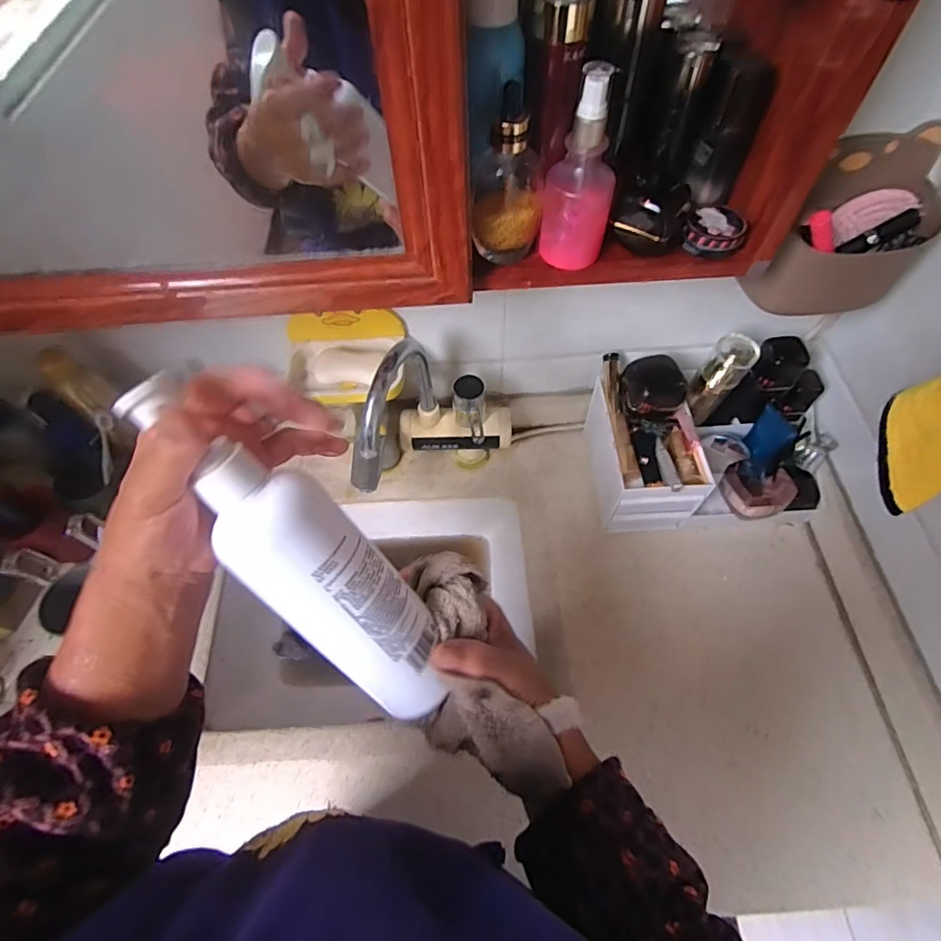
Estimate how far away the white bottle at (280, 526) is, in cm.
27.5
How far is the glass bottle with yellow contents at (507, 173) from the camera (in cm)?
39.8
